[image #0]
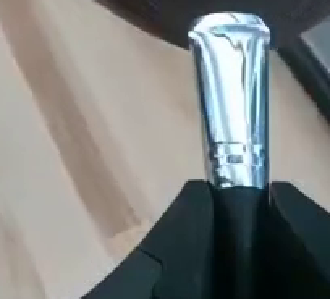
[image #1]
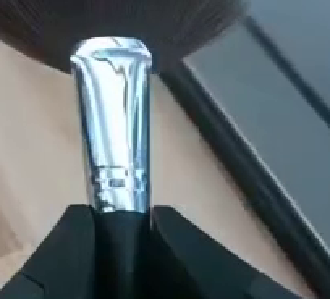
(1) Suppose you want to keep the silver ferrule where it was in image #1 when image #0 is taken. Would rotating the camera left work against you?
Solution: yes
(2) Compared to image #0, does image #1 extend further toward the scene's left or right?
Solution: right
